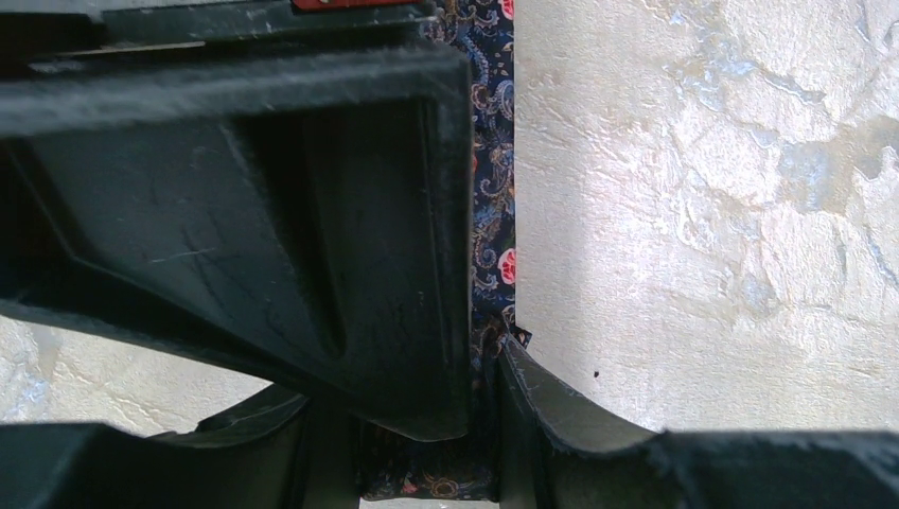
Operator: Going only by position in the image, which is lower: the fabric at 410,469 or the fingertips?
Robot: The fabric at 410,469.
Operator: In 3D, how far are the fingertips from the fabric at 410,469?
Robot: 4.5 cm.
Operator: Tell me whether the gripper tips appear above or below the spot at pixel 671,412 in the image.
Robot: Above.
